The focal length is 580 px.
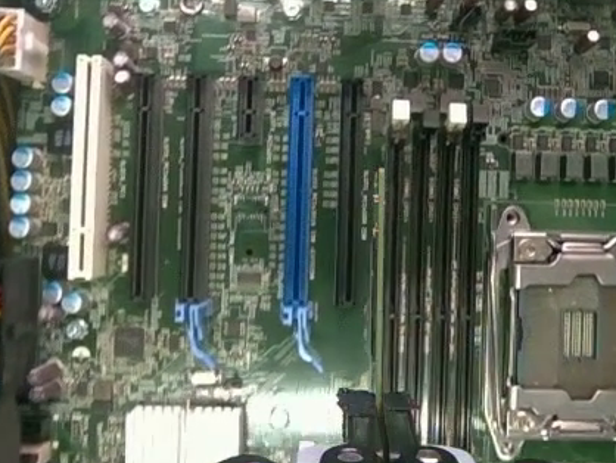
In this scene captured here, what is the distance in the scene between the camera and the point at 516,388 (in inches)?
9.11

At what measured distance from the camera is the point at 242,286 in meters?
0.24

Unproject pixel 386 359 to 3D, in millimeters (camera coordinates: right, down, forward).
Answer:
(32, 51, 236)

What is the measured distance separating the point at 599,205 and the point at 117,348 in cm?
20.5

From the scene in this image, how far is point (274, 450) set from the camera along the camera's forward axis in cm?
24.2

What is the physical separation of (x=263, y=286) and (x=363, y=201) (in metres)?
0.05

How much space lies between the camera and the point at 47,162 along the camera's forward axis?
239mm

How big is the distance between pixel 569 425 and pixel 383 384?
0.08 m

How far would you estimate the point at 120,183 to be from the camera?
0.24 metres

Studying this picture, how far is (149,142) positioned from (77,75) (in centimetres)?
3.6

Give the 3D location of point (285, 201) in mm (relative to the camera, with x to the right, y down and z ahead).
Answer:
(-9, -12, 237)

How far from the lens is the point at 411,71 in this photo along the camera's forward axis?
0.23 metres

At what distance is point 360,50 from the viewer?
234mm

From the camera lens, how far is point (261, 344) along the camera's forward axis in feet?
0.79

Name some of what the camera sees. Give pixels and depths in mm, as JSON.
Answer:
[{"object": "empty silver processor socket", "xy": [574, 342], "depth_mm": 232}]
